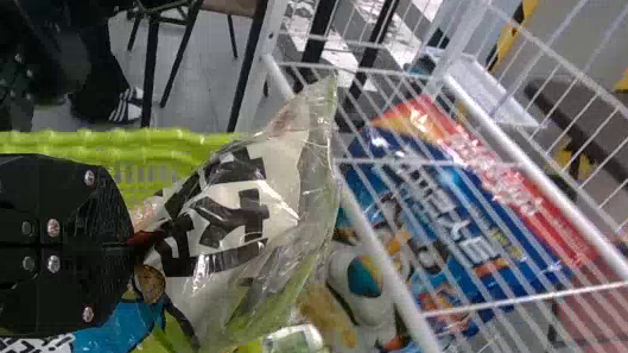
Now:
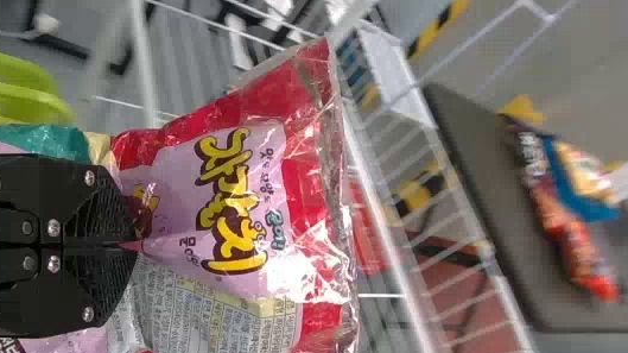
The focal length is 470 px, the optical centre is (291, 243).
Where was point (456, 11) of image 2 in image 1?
[528, 9]
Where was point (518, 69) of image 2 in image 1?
[622, 40]
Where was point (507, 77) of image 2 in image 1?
[611, 52]
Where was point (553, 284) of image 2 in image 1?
out of view
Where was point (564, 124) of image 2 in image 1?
out of view
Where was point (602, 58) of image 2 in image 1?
out of view
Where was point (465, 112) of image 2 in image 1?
[581, 97]
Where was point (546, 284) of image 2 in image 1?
out of view
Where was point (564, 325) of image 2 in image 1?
out of view
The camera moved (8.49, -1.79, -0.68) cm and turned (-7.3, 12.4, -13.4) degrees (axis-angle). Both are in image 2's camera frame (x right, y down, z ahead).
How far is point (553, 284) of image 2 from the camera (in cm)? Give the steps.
Match in image 1: out of view, so can't triangulate
Estimated depth: about 113.3 cm
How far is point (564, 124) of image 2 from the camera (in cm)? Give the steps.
Match in image 1: out of view, so can't triangulate
Estimated depth: about 174.8 cm
